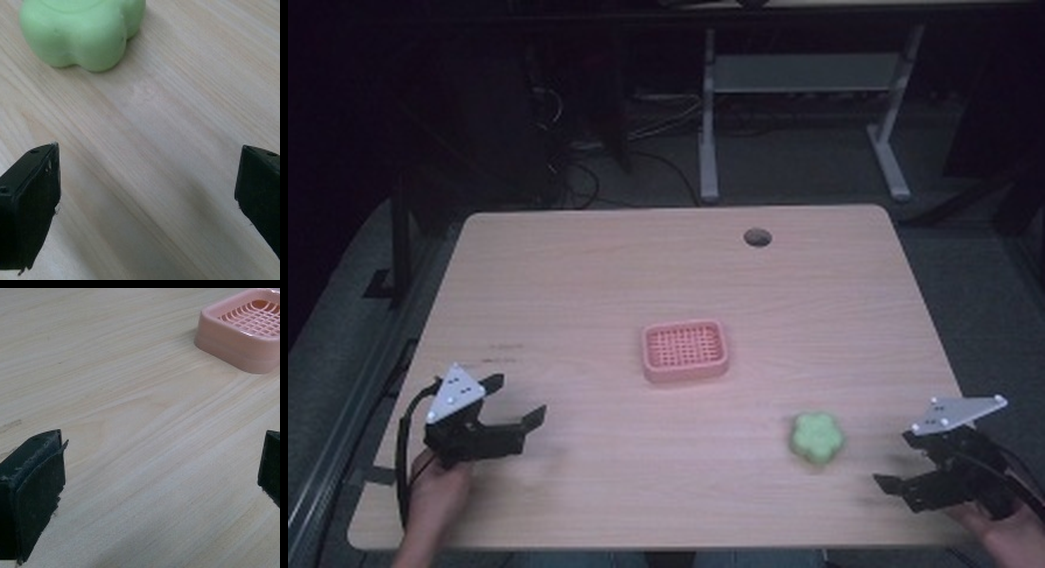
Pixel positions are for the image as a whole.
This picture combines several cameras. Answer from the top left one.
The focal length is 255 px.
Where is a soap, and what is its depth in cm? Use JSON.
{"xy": [82, 28], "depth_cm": 11.3}
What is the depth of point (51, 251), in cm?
11.8
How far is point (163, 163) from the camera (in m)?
0.128
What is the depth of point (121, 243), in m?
0.118
